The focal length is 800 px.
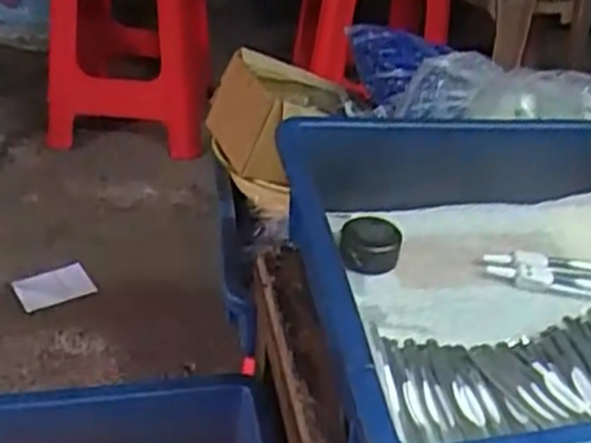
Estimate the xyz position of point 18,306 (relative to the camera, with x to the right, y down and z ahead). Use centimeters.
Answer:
(-56.6, 17.4, 165.1)

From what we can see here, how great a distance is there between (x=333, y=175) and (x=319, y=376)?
14.8 centimetres

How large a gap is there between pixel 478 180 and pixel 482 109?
0.049 m

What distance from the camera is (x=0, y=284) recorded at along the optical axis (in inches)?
66.07

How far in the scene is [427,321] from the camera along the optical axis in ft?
1.491

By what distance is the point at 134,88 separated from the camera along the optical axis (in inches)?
111.67

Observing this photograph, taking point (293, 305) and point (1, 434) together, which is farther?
point (1, 434)

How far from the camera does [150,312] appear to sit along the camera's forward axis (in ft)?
5.247

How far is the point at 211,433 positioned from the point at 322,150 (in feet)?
0.716

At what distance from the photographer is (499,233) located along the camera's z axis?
1.742 ft

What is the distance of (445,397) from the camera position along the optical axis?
400mm

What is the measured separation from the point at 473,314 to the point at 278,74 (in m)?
0.326

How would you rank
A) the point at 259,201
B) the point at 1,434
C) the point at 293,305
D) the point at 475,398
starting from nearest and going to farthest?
the point at 475,398, the point at 293,305, the point at 1,434, the point at 259,201

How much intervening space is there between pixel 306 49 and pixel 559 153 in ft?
2.948

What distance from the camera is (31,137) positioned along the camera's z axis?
2.367 m

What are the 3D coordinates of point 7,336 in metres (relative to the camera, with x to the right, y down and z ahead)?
(-0.565, 0.225, 1.581)

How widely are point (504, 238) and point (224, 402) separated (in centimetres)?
22.1

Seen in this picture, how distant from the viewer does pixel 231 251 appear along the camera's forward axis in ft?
2.200

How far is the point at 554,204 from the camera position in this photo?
0.553m

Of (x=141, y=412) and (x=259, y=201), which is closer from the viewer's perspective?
(x=141, y=412)

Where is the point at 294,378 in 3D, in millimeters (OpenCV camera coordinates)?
(0, 84, 427)

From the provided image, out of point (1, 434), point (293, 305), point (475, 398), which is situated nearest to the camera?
point (475, 398)

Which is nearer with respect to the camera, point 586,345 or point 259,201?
point 586,345
